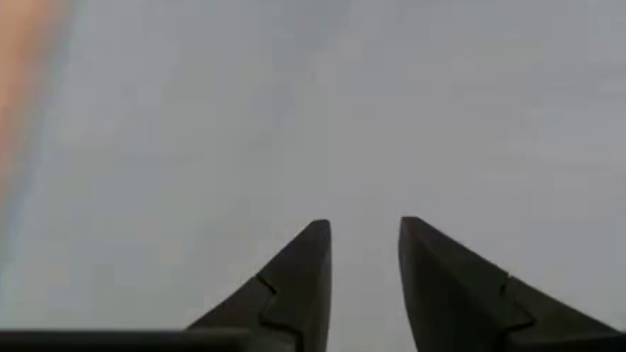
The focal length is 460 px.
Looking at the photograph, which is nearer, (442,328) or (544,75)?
(442,328)

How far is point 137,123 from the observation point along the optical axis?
218 mm

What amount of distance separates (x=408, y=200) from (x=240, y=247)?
0.236 feet

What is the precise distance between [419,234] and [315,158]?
11.3 cm

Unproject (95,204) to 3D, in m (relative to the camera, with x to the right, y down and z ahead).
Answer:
(-0.094, 0.012, 0.199)

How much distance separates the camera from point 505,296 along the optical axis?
0.068m

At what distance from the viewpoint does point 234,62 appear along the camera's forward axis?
23.3cm

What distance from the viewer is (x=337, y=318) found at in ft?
0.563

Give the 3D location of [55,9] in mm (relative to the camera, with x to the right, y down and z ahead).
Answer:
(-148, -96, 259)

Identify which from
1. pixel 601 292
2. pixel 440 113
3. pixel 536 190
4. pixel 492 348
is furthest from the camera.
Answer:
pixel 440 113

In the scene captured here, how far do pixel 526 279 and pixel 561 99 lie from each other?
0.302 feet

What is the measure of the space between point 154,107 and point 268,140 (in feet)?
0.198

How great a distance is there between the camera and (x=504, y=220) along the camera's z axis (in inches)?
7.32

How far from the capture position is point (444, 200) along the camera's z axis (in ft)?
0.628

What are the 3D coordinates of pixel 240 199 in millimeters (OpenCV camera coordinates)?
(-31, 10, 197)

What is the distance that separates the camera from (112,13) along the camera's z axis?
25.5 centimetres

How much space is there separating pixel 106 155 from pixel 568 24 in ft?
0.790

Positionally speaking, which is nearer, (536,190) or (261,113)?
(536,190)

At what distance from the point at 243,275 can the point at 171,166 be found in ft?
0.202

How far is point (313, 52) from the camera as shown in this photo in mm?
233

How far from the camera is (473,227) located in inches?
7.29

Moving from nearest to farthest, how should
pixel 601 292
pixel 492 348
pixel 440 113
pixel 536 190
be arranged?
1. pixel 492 348
2. pixel 601 292
3. pixel 536 190
4. pixel 440 113

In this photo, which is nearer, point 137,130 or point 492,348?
point 492,348
